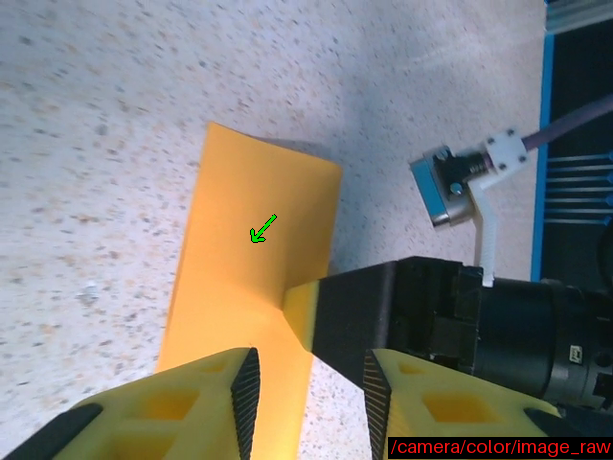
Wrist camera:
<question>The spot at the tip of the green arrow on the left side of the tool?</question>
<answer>Yes</answer>
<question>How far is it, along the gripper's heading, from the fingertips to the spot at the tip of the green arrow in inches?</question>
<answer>4.9 inches</answer>
